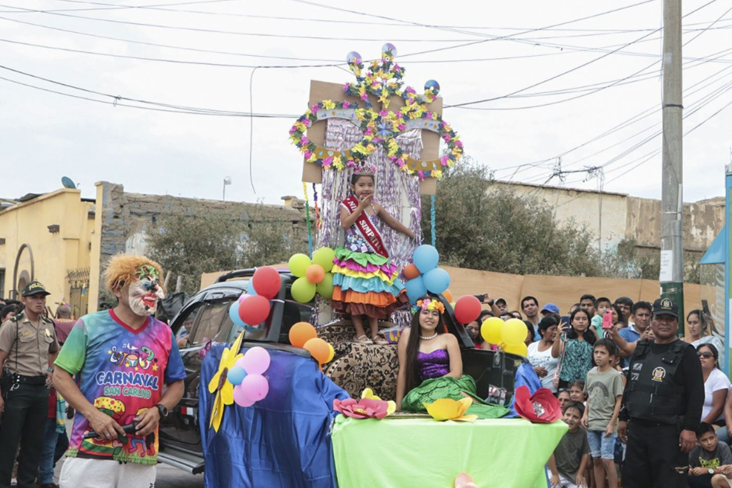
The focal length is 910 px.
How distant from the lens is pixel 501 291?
54.1 feet

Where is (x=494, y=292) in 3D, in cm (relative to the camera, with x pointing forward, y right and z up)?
(1644, 230, -87)

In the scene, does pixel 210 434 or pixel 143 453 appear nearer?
pixel 143 453

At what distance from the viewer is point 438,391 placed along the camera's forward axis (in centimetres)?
671

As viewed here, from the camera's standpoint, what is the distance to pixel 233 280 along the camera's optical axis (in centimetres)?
876

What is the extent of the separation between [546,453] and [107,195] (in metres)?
23.2

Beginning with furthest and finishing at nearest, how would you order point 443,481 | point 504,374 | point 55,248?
point 55,248
point 504,374
point 443,481

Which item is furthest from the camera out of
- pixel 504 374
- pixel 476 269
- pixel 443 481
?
pixel 476 269

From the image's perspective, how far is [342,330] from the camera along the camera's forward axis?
7.80m

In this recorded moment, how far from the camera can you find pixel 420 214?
8.66m

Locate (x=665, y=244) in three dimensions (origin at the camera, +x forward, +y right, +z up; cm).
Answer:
(1123, 366, -1)

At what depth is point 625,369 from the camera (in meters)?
8.17

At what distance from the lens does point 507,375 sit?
7164mm

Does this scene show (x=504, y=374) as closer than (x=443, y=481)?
No

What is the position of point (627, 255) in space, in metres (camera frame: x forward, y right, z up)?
(30.45, 8.68, -0.37)

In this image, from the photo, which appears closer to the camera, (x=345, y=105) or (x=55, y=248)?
(x=345, y=105)

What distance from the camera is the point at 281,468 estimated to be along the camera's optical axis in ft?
21.3

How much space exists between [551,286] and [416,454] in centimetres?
1087

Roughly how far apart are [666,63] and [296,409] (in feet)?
24.5

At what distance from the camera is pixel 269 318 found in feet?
24.2

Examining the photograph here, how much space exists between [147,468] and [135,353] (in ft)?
1.96

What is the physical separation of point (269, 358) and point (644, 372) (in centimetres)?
307

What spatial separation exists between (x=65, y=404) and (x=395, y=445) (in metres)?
4.25
